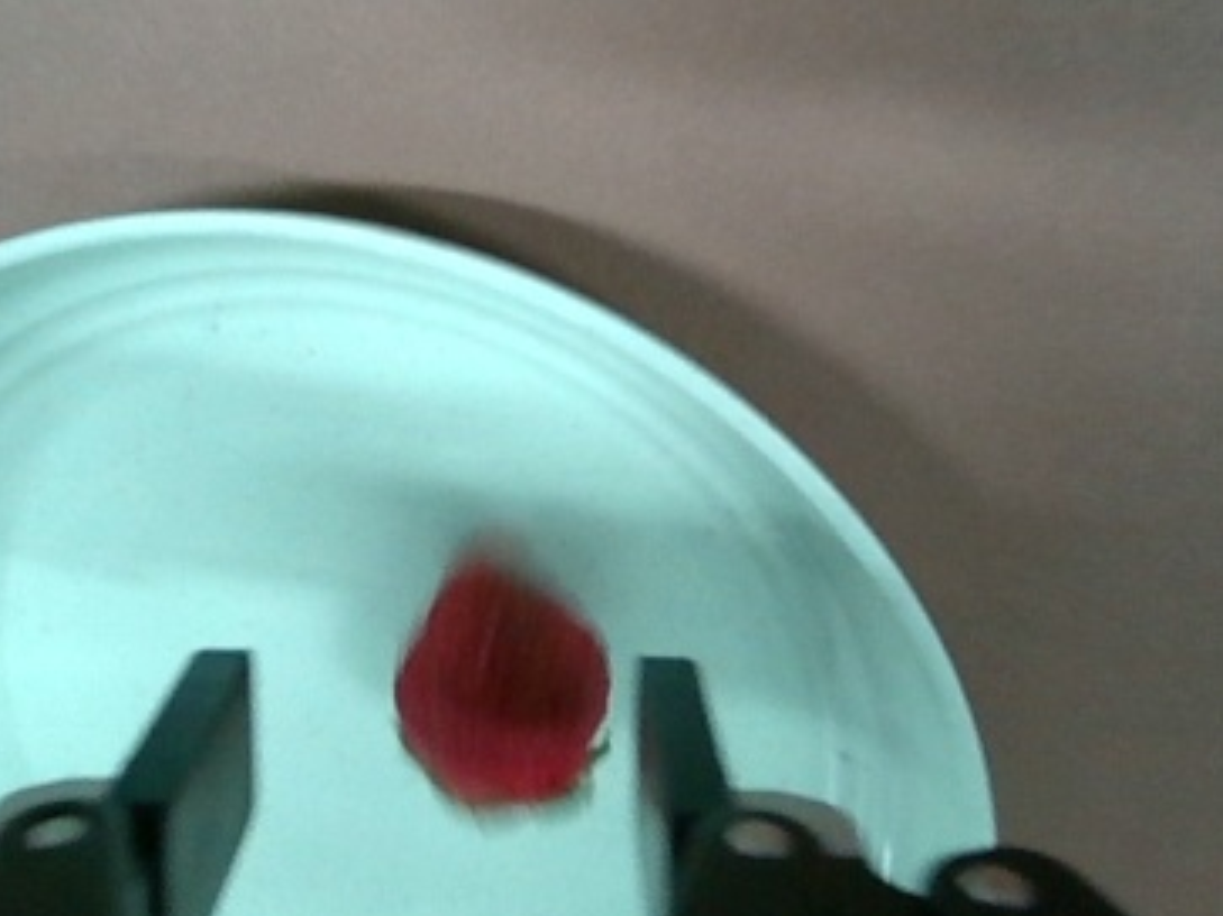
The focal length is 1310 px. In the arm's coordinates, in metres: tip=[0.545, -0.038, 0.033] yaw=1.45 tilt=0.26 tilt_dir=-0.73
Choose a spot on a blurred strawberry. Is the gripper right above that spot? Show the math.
Blurred strawberry: at (507, 688)
Going straight down, the gripper lands at: (440, 773)
Gap right in the image ≈ 0.008 m
Gap up in the image ≈ 0.013 m
Image right, in the arm's axes = (cos(yaw), sin(yaw)) = (cos(1.45), sin(1.45)) = (0.121, 0.993)
Image up, in the arm's axes = (-sin(yaw), cos(yaw)) = (-0.993, 0.121)
Move = gap right × image right + gap up × image up = 0.008 × (0.121, 0.993) + 0.013 × (-0.993, 0.121) = (-0.012, 0.010) m
New position = tip + move = (0.545, -0.038) + (-0.012, 0.010) = (0.533, -0.028) m
Distance to move = √((-0.012)² + 0.010²) = 0.016 m
Lined up (within 0.02 m)? 0.016 < 0.02, so yes
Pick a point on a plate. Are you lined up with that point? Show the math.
Plate: at (8, 469)
Going straight down, the gripper lands at: (440, 773)
Gap right in the image ≈ -0.075 m
Gap up in the image ≈ 0.021 m
Image right, in the arm's axes = (cos(yaw), sin(yaw)) = (cos(1.45), sin(1.45)) = (0.121, 0.993)
Image up, in the arm's axes = (-sin(yaw), cos(yaw)) = (-0.993, 0.121)
Move = gap right × image right + gap up × image up = -0.075 × (0.121, 0.993) + 0.021 × (-0.993, 0.121) = (-0.030, -0.072) m
New position = tip + move = (0.545, -0.038) + (-0.030, -0.072) = (0.515, -0.110) m
Distance to move = √((-0.030)² + (-0.072)²) = 0.078 m
Lined up (within 0.02 m)? 0.078 ≥ 0.02, so no
